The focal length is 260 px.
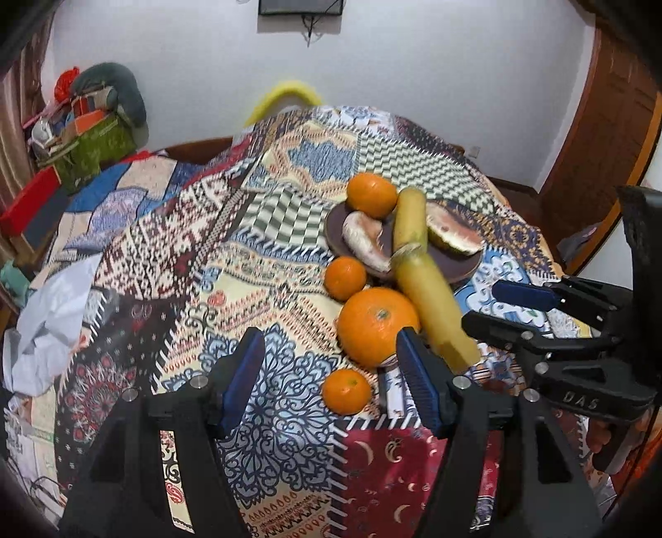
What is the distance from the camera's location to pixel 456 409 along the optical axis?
0.209 feet

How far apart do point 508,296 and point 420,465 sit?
0.14 metres

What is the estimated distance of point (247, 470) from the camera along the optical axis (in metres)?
0.12

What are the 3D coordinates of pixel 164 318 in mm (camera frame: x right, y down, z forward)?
(-152, 47, 193)

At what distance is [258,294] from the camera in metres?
0.22

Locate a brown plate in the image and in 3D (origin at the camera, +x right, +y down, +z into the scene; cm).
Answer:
(464,265), at (14.5, -0.2, 25.4)

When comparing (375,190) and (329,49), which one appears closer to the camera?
(375,190)

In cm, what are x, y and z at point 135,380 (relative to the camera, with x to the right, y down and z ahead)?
(-17.6, 10.2, 16.0)

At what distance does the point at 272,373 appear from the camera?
0.17 metres

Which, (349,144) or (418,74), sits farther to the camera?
(418,74)

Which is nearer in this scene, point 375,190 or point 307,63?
point 375,190

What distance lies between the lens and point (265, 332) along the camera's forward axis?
0.20 meters

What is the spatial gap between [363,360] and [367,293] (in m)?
0.05

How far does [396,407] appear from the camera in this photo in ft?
0.54

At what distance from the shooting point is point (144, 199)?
594mm

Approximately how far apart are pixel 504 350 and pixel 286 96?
1418mm

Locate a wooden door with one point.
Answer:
[612,124]

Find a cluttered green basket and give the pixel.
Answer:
[95, 145]

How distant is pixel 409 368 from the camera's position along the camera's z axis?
0.308ft

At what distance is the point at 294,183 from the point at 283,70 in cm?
113.6
